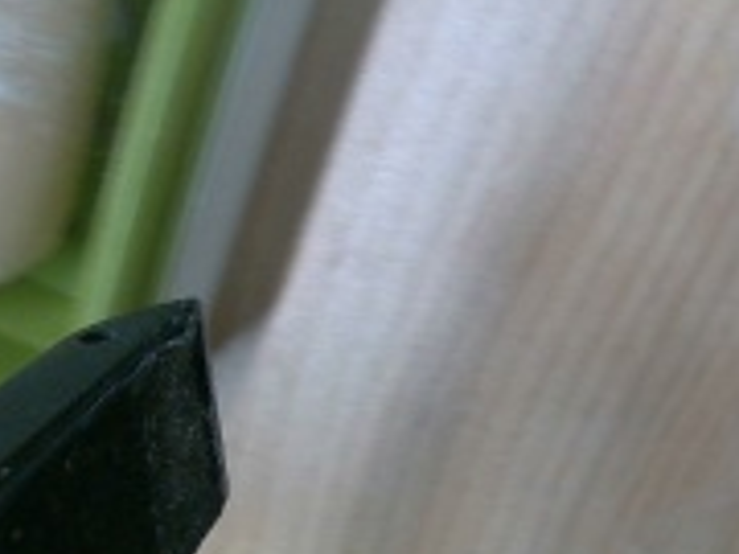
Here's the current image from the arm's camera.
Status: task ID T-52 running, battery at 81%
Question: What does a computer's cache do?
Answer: It keeps often-used data close at hand so it can be fetched faster.

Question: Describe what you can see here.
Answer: A black gripper tip reaches in from the lower left over a pale, wood-grained surface, with a green and grey object and something pale and rounded at the upper left.

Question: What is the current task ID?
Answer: T-52

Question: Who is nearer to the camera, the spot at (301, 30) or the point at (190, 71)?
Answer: the point at (190, 71)

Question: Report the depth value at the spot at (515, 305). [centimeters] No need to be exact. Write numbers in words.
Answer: fifteen centimetres

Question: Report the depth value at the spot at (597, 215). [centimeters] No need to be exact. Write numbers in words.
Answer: fourteen centimetres

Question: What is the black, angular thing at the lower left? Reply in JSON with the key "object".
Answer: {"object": "gripper finger"}

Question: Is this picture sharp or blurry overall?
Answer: Mostly blurry

